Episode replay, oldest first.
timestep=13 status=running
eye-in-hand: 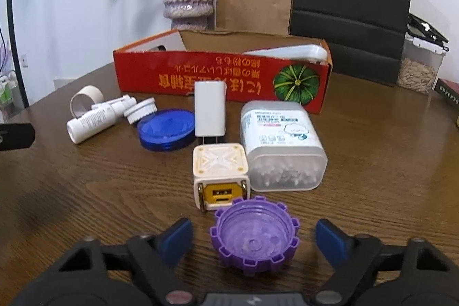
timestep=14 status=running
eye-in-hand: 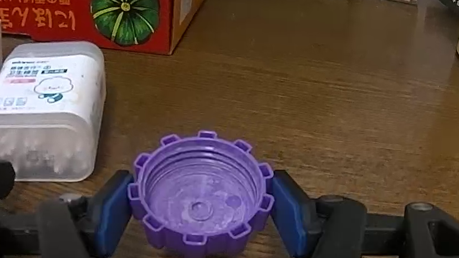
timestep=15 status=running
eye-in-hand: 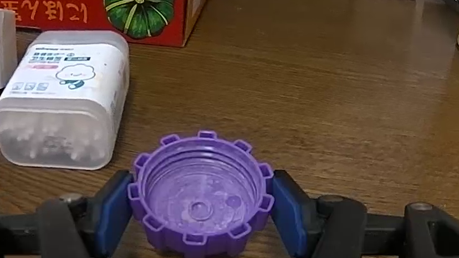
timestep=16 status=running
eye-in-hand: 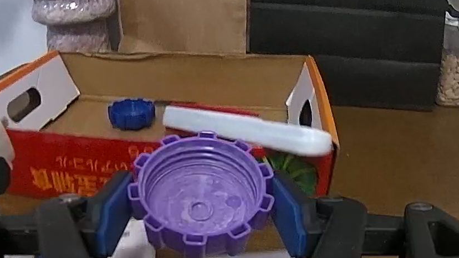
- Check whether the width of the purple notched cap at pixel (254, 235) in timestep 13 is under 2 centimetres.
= no
